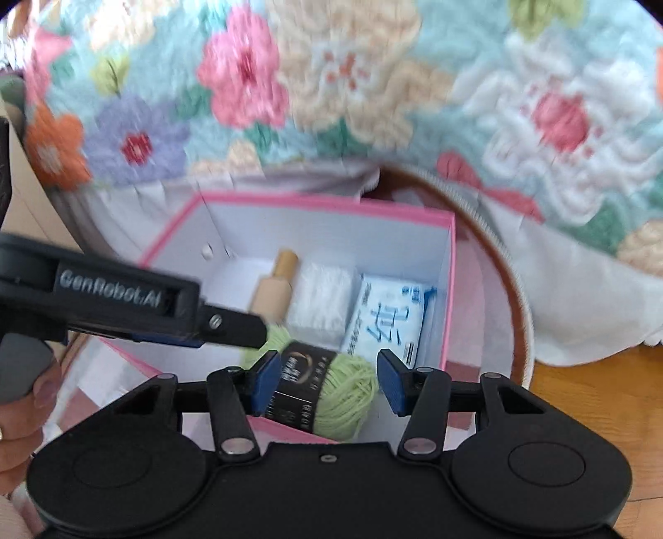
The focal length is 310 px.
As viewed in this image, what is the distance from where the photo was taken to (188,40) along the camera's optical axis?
251 millimetres

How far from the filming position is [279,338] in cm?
24.9

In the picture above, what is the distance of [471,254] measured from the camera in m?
0.27

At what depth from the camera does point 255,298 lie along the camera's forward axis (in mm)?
321

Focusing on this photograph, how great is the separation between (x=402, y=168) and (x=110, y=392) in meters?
0.41

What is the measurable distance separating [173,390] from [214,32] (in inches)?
14.43

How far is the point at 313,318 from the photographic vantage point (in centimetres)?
30.7

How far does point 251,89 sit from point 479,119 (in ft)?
0.77

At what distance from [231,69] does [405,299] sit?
316 mm

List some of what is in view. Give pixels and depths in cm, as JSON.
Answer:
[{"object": "wooden floor", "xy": [580, 398], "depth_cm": 23.8}]

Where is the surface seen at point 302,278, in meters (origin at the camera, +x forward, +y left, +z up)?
(0.335, 0.031, 0.004)

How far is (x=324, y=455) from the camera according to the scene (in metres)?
0.06

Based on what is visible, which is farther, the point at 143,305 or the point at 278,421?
the point at 278,421

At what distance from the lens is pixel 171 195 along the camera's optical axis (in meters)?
0.36

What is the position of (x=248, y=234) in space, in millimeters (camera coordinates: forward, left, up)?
(357, 99, 58)

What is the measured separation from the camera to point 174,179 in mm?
352

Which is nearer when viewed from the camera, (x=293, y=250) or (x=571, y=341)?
(x=571, y=341)

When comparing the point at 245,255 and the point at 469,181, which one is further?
the point at 245,255
